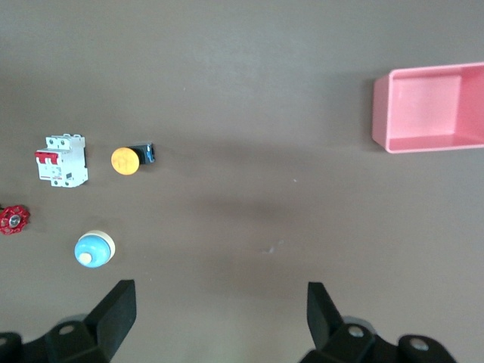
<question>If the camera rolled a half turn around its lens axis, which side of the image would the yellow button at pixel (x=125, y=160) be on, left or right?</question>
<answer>right</answer>
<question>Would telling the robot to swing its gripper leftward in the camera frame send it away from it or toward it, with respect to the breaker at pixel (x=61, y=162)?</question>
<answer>toward it</answer>
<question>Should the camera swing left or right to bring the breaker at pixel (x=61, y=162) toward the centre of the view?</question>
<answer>left</answer>
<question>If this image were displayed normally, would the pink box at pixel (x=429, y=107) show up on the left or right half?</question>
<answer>right</answer>
